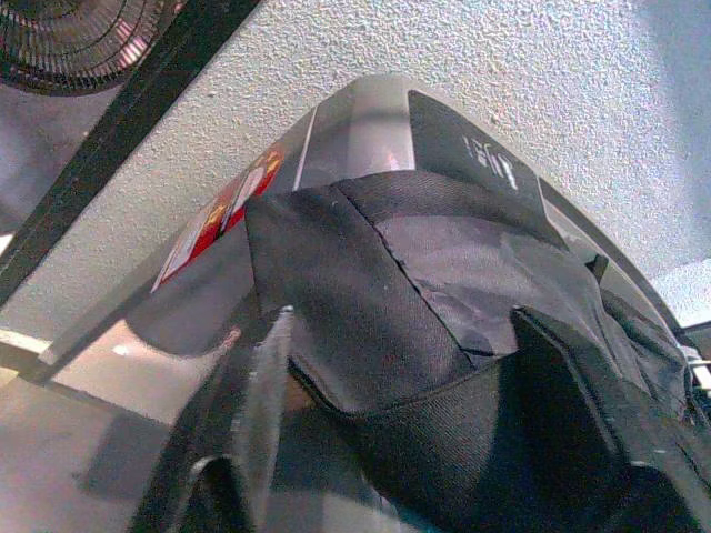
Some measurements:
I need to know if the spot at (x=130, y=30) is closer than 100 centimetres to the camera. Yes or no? yes
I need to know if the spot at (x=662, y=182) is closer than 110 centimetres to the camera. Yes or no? yes
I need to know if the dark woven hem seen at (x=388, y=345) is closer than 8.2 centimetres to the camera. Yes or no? no
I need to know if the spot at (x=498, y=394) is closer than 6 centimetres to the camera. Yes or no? no
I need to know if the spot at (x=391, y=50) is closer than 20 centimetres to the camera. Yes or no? no
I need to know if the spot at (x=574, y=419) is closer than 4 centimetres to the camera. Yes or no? no
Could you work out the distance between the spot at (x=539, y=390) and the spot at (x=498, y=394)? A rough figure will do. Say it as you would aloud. one centimetre
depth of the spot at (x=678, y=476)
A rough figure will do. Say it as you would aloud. six centimetres
